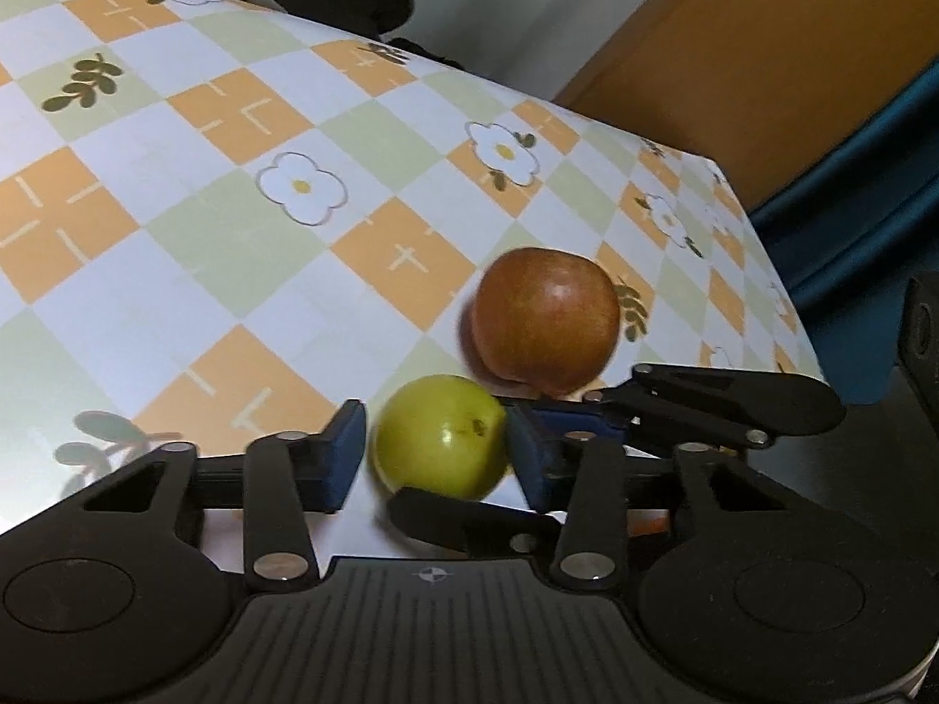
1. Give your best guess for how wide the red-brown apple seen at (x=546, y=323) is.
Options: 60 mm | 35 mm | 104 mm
60 mm
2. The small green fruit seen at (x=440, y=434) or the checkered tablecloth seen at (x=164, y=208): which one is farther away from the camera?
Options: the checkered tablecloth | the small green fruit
the checkered tablecloth
